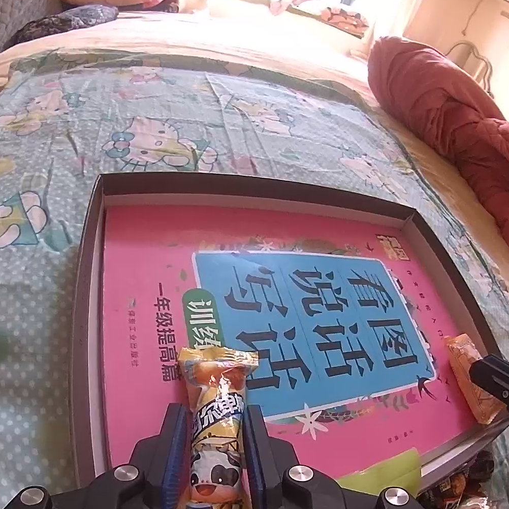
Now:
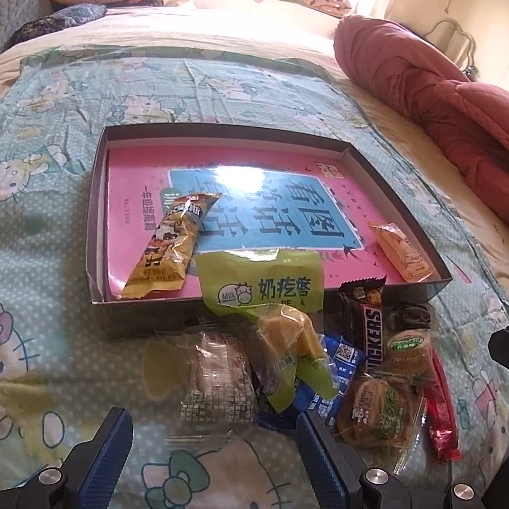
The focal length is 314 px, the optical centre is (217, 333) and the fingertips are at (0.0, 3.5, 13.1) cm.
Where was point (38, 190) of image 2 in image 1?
[1, 282]
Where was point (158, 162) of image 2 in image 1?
[177, 235]
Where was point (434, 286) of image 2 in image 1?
[504, 426]
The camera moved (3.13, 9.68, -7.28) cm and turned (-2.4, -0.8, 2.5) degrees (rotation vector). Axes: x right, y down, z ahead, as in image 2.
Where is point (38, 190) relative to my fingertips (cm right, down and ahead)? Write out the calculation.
Same point in image 1: (1, 282)
Lens distortion: too large to triangulate
Depth by eye: about 23.0 cm
Right of the camera: about -16.2 cm
Down from the camera: about -13.0 cm
From the fingertips = (right, down, depth) - fingertips = (-16.2, -13.0, 23.0) - (0.0, 3.5, 13.1) = (-16.2, -16.5, 9.9) cm
Between the fingers? no
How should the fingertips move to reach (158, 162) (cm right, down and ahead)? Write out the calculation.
Same point in image 1: (177, 235)
Lens distortion: too large to triangulate
Depth by eye: about 27.3 cm
Right of the camera: about -5.9 cm
Down from the camera: about -16.9 cm
From the fingertips = (right, down, depth) - fingertips = (-5.9, -16.9, 27.3) - (0.0, 3.5, 13.1) = (-5.9, -20.4, 14.2) cm
Between the fingers? no
